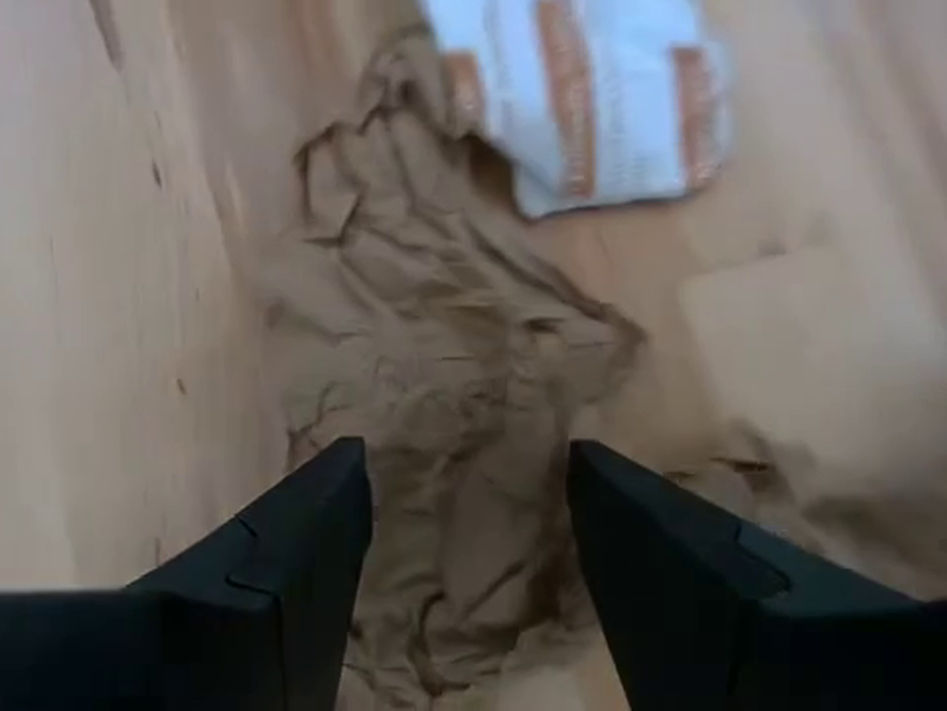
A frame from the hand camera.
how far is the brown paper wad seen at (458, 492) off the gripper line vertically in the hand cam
1.3 cm down.

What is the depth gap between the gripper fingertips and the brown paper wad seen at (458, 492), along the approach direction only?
1.4 cm.

